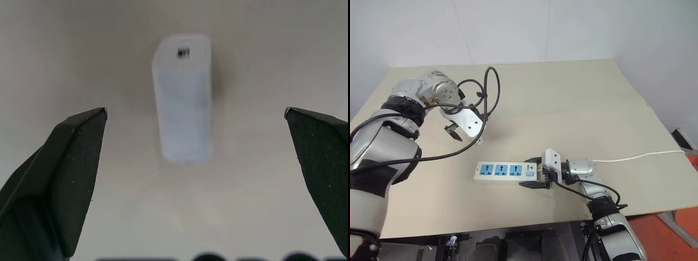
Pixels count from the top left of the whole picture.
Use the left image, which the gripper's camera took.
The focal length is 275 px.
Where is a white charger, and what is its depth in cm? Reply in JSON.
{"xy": [184, 98], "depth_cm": 12.0}
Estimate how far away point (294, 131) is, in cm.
10.1
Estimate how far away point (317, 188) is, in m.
0.084
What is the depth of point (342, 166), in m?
0.072
